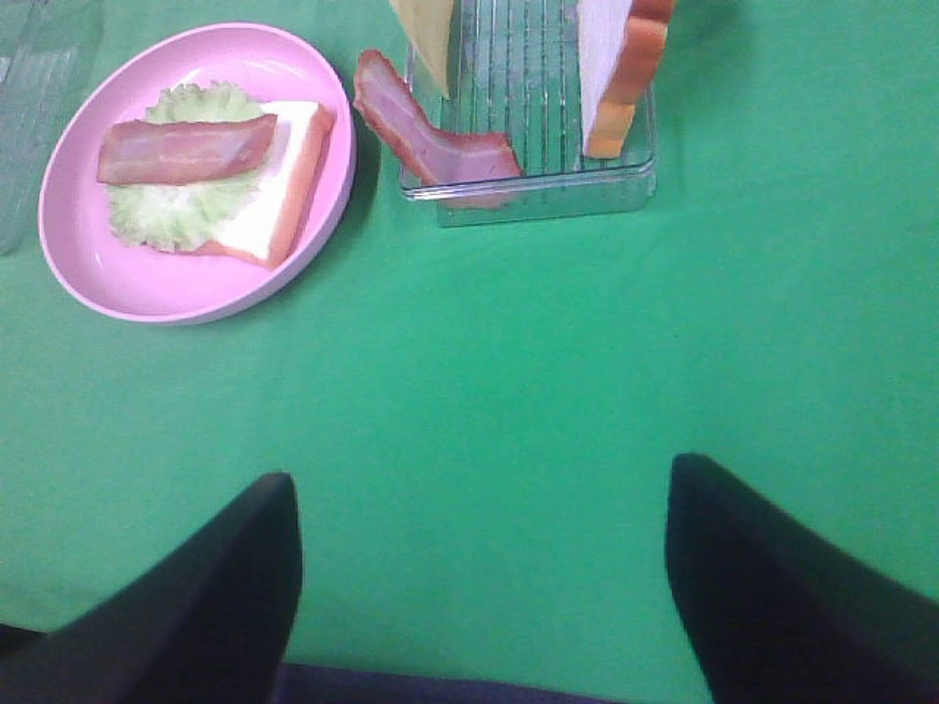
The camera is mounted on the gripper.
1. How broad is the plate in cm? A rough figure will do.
20
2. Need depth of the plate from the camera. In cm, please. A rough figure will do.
45
